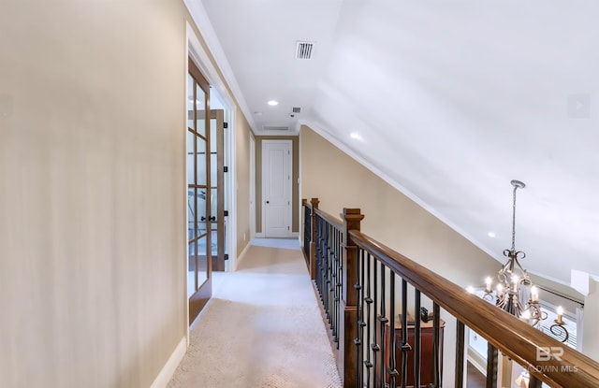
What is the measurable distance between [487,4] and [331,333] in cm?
224

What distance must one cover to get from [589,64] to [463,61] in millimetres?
656

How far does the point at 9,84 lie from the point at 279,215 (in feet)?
19.8

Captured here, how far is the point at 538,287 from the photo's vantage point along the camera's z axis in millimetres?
4883

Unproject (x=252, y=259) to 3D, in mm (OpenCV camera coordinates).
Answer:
(-753, 1044, 4605)

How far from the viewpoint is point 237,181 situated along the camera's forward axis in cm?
421

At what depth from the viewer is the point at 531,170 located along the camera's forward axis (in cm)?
250

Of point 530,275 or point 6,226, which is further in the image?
point 530,275

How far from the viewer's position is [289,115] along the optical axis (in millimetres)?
5227

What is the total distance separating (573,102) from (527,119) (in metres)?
0.36

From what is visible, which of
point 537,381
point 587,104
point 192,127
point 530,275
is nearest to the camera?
point 537,381

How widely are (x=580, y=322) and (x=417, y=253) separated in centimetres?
244

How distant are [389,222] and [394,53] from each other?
407cm

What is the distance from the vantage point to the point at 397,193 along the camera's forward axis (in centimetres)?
583

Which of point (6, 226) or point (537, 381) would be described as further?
point (6, 226)

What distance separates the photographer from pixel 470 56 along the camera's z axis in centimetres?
184

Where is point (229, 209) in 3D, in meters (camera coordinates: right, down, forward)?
(-0.95, 0.22, 3.95)

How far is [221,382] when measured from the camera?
1707 mm

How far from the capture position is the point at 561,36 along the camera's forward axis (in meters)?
1.37

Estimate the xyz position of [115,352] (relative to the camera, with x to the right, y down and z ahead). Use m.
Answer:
(-0.76, 0.66, 1.20)

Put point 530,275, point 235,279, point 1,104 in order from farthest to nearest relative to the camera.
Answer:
point 530,275 > point 235,279 > point 1,104

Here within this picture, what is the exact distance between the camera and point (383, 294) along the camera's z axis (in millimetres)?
1166

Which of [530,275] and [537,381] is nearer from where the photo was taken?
[537,381]
